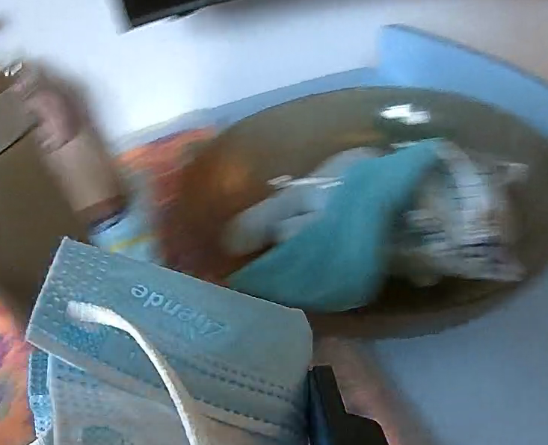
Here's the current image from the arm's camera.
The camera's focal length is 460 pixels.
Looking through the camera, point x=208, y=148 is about 358 millimetres away.
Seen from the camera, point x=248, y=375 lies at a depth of 90 millimetres.
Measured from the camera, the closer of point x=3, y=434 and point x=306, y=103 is point x=3, y=434.
